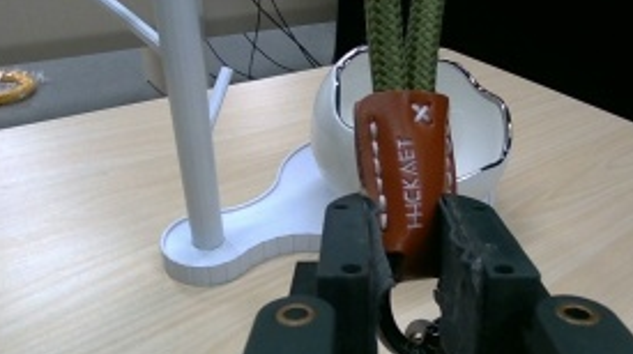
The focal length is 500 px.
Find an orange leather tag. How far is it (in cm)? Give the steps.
Pixel: (403, 150)
Edge pixels: (398, 90), (416, 277)
Apparent size = sqrt((416 - 398)**2 + (277 - 90)**2) = 188 px
Actual size ~ 4.0 cm
Distance = focal length * actual size / apparent size = 500 * 4.0 / 188 = 10.6 cm
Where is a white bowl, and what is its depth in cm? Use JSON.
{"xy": [479, 111], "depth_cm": 36.4}
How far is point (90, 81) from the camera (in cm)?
211.6
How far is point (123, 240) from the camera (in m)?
0.332
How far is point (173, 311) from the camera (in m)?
0.283
